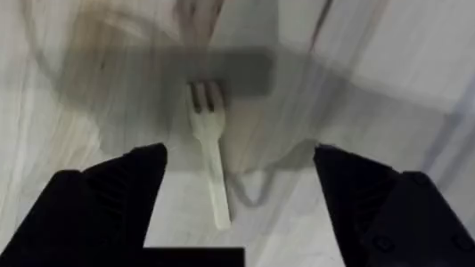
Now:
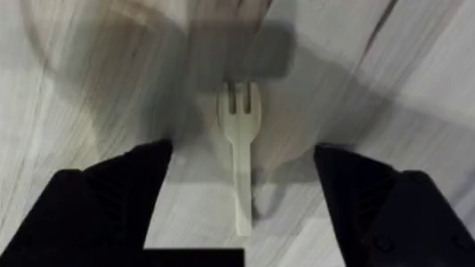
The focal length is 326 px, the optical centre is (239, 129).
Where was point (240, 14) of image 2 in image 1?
[194, 22]
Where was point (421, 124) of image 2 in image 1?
[374, 108]
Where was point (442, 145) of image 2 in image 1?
[398, 127]
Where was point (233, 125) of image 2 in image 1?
[199, 124]
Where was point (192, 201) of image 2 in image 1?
[172, 199]
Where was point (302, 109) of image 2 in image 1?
[262, 104]
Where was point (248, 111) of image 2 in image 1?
[211, 110]
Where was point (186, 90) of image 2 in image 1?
[154, 94]
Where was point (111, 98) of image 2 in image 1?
[86, 107]
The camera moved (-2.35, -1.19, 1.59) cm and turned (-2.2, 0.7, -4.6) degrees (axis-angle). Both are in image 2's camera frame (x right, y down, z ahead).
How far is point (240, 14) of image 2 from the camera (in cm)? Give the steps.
In image 1: (194, 22)
Lens distortion: small
Corrected for the turn = (194, 22) rotated by (2.2, -0.7, 4.6) degrees = (199, 4)
Parallax in x = 199 - 240 = -41 px
Pixels from centre = 199 - 239 = -40 px
Depth = (focal length * move right - pixels from centre * move ahead) / parallax = (326 * (-2.35) - (-40) * 1.59) / (-41) = (-766.1 - (-63.6)) / (-41) = -702.5 / (-41) = 17.1 cm
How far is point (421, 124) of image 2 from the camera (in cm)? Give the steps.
In image 1: (374, 108)
Lens distortion: small
Corrected for the turn = (374, 108) rotated by (2.2, -0.7, 4.6) degrees = (371, 106)
Parallax in x = 371 - 421 = -50 px
Pixels from centre = 371 - 239 = 132 px
Depth = (focal length * move right - pixels from centre * move ahead) / parallax = (326 * (-2.35) - 132 * 1.59) / (-50) = (-766.1 - 209.88) / (-50) = -975.98 / (-50) = 19.5 cm
